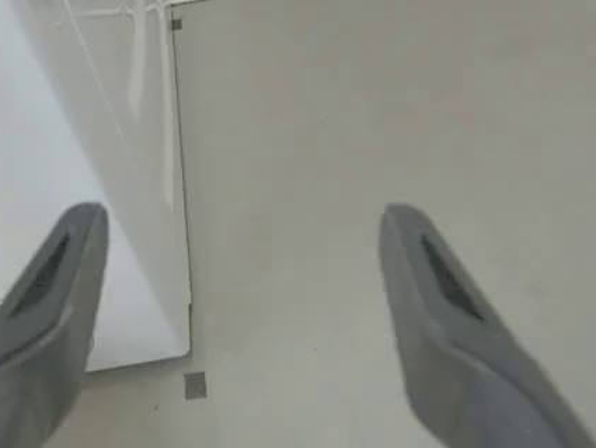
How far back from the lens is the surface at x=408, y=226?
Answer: about 4.1 in
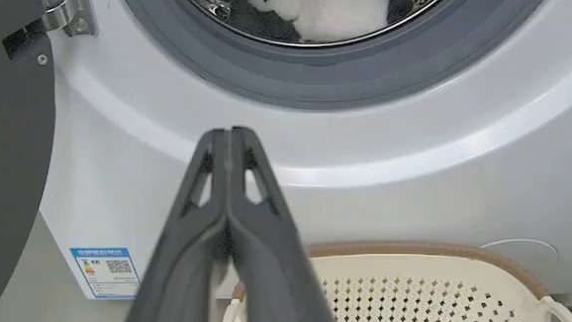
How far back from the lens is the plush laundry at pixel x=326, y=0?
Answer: about 21.0 in
